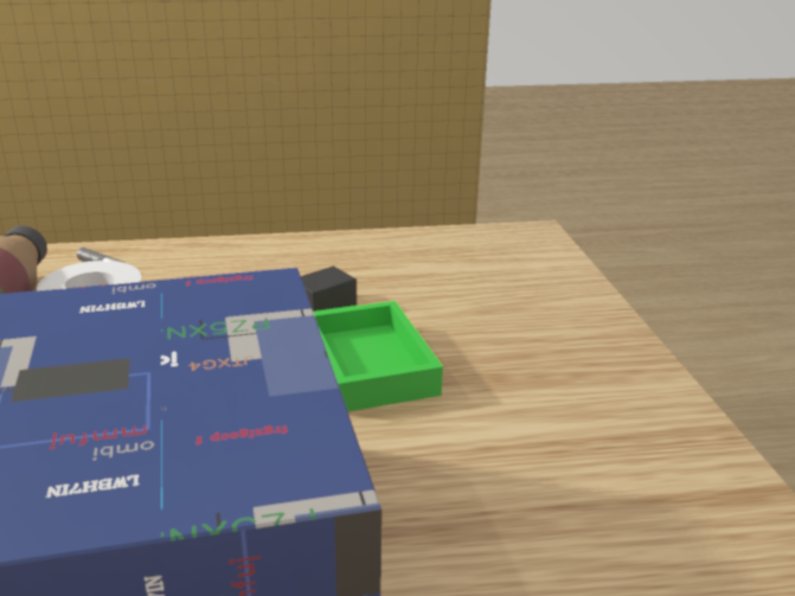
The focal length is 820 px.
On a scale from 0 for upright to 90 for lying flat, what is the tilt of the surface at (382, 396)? Approximately 0 deg.
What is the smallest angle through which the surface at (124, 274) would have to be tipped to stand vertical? Approximately 90 deg.
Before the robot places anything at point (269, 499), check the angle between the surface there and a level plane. Approximately 0 deg.
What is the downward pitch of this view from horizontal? Approximately 27 deg.
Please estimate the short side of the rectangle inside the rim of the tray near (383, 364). Approximately 0.050 m.
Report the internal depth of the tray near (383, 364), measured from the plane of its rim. Approximately 0.014 m.
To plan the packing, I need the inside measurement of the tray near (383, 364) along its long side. Approximately 0.073 m.
